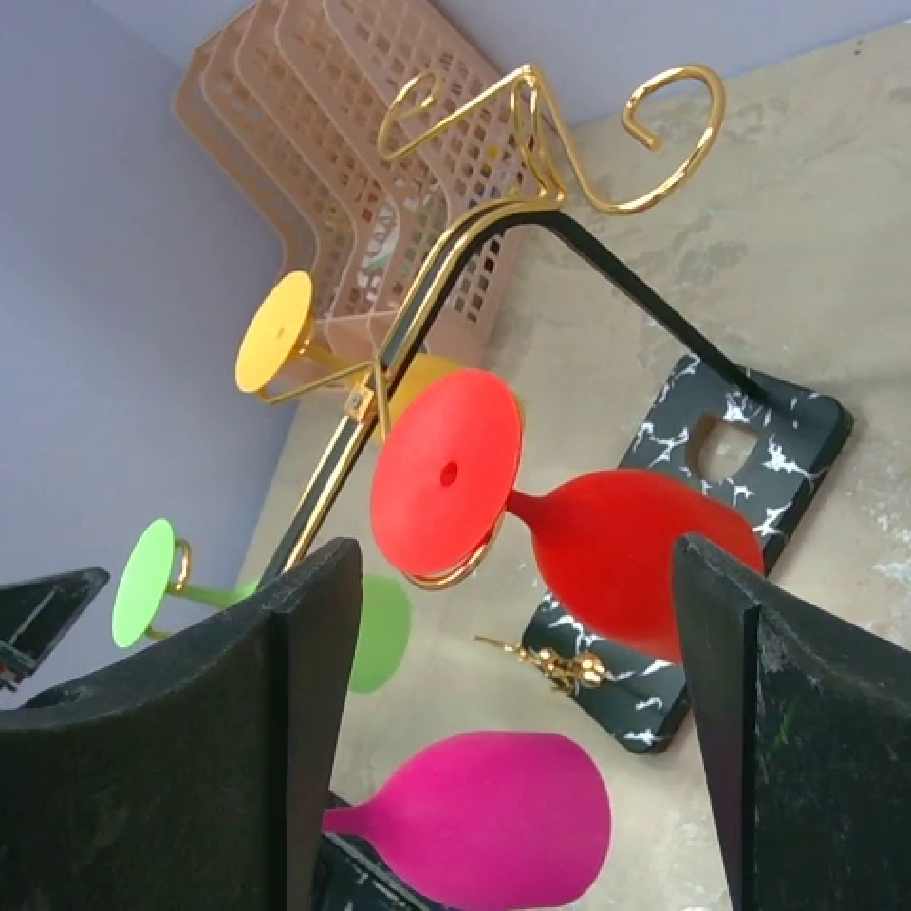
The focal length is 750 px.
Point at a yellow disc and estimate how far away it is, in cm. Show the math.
Position in the image: (281, 327)
Endpoints: (239, 389), (311, 282)
Apparent size = sqrt((311 - 239)^2 + (389 - 282)^2) = 129 px
True size ≈ 7.3 cm
Distance from the camera = focal length * true size / apparent size = 750 * 7.3 / 129 = 42.4 cm
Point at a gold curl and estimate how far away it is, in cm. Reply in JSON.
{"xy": [526, 128], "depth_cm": 34.1}
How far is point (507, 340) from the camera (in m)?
0.73
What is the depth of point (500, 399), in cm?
25.2
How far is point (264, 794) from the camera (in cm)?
9.2
